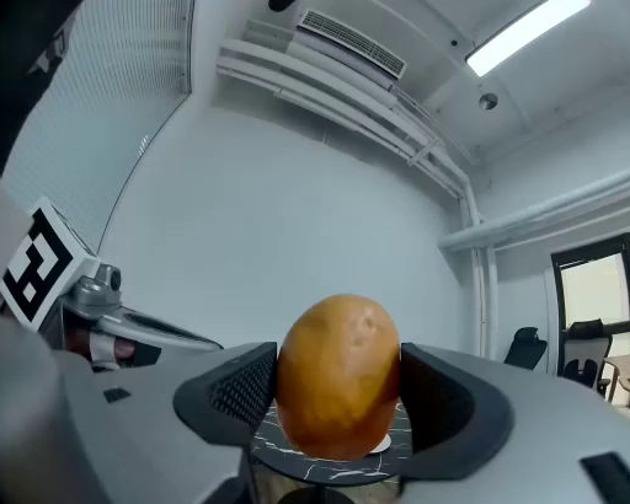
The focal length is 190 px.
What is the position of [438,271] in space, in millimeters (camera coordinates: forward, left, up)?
(1836, -1407, -221)

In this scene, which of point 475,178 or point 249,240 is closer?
point 249,240

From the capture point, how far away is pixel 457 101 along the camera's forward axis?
1359 mm

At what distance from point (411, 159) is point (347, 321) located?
6.970 feet

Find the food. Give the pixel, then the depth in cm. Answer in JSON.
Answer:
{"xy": [340, 375], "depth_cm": 8.1}

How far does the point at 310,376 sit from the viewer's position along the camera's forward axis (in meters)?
0.084

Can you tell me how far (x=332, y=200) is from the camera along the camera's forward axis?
59.29 inches

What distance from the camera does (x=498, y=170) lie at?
1.535 meters

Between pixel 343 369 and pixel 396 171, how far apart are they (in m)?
2.320

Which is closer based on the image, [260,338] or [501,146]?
[260,338]

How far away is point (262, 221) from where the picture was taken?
1245 millimetres

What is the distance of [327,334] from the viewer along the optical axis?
0.093 meters

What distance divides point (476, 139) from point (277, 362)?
9.875 ft

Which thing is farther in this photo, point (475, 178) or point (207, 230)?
point (475, 178)

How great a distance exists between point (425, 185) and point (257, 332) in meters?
2.512

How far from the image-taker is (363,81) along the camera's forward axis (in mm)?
1175

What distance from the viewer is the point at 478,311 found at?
5.020 feet

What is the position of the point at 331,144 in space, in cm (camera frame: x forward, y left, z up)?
(167.0, -14.1, 105.6)
